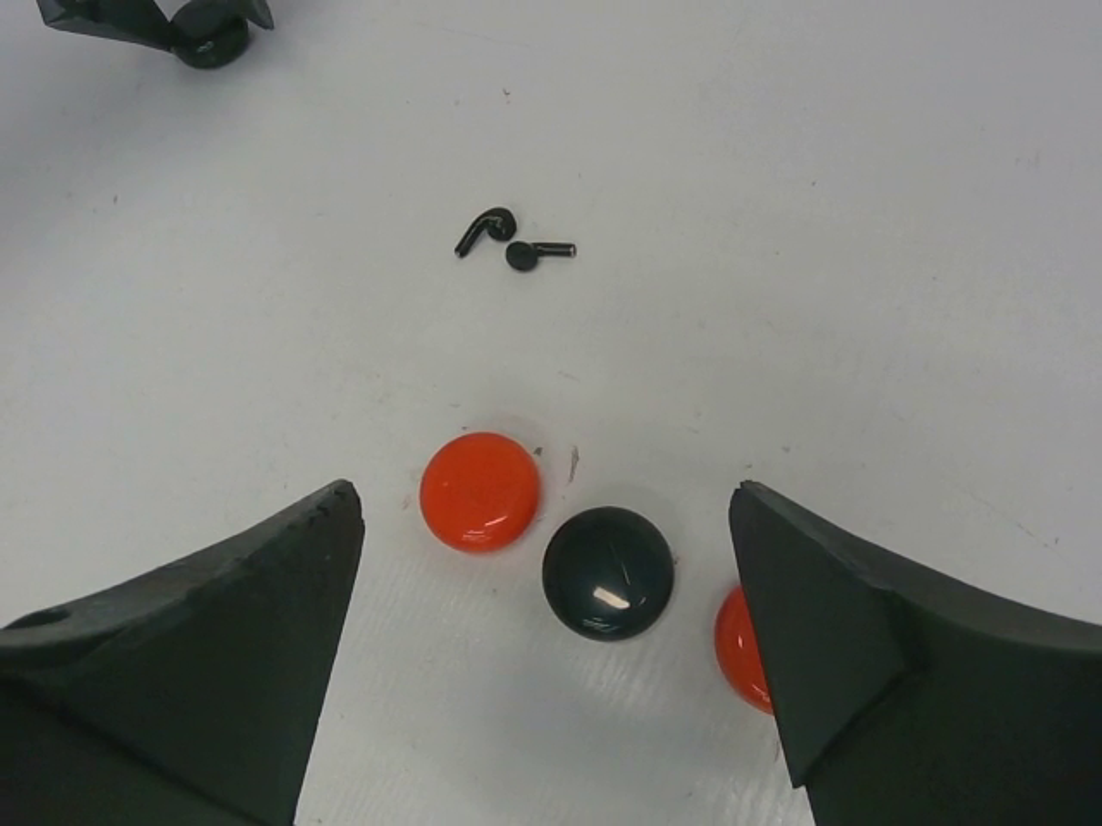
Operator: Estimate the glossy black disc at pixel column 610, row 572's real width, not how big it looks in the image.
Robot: The true width of the glossy black disc at pixel column 610, row 572 is 4.8 cm.
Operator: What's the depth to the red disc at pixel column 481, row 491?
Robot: The distance from the camera to the red disc at pixel column 481, row 491 comes out to 26.1 cm.
